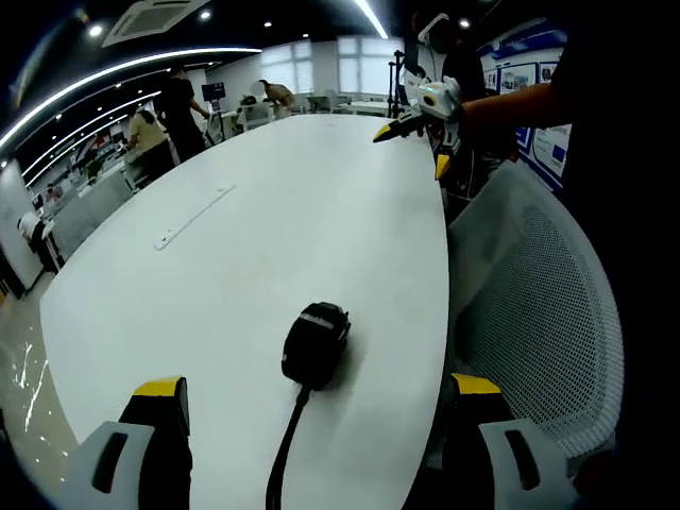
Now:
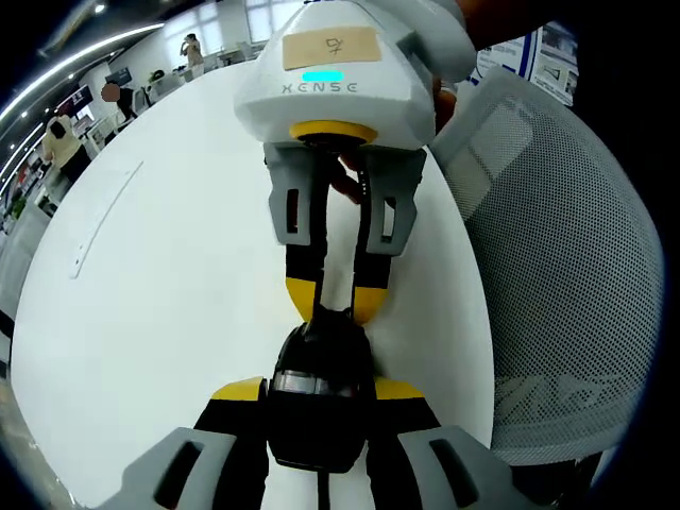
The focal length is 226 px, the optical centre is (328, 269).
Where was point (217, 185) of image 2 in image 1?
[288, 222]
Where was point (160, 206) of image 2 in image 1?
[243, 223]
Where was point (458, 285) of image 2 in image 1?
[424, 321]
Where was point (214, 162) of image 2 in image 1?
[288, 204]
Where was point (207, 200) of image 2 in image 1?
[279, 230]
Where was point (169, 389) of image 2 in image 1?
[217, 332]
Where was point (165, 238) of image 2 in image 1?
[244, 245]
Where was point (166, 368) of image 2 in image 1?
[221, 319]
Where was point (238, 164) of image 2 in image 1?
[305, 212]
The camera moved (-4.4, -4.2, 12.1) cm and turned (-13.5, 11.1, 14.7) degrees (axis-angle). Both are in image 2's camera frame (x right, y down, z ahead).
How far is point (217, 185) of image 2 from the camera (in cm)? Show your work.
Match in image 1: (288, 222)
Lens distortion: too large to triangulate
Estimated depth ≈ 27.1 cm
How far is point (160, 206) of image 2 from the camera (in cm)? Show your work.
Match in image 1: (243, 223)
Lens distortion: too large to triangulate
Estimated depth ≈ 26.4 cm
